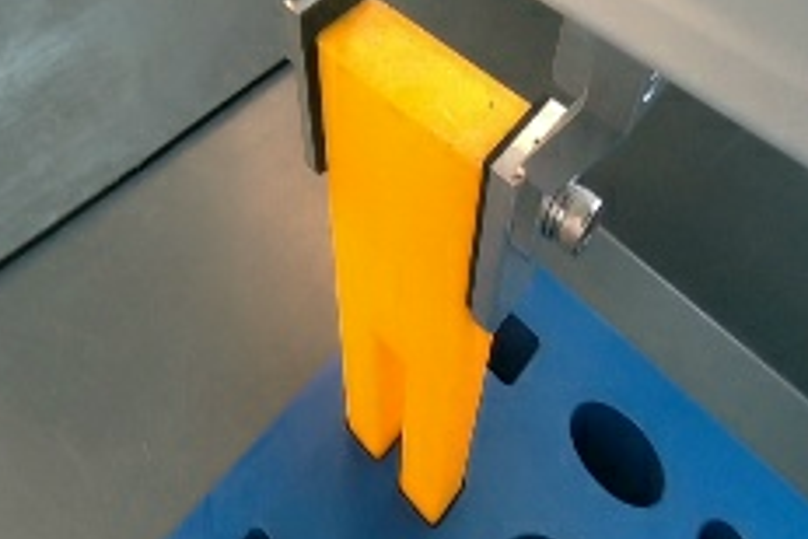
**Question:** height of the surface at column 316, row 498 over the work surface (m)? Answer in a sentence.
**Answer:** Relative to the work surface, the height of the surface at column 316, row 498 is 0.049 m.

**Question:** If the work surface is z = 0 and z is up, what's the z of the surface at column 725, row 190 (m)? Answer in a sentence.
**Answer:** Relative to the work surface, the height of the surface at column 725, row 190 is 0.053 m.

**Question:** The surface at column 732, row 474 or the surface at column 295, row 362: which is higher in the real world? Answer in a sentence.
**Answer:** Of the surface at column 732, row 474 and the surface at column 295, row 362, the surface at column 732, row 474 is higher.

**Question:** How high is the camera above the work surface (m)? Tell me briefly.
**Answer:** The camera is 0.269 m above the work surface.

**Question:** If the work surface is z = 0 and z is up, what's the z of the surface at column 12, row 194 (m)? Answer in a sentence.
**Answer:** Relative to the work surface, the height of the surface at column 12, row 194 is 0.017 m.

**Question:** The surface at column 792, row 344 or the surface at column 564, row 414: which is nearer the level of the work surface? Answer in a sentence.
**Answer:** The one that's lower is the surface at column 792, row 344.

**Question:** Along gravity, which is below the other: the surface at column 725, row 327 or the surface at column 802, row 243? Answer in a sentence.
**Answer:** Of the surface at column 725, row 327 and the surface at column 802, row 243, the surface at column 725, row 327 is lower.

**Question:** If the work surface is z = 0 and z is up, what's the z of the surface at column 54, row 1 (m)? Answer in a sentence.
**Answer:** The surface at column 54, row 1 is 0.062 m above the work surface.

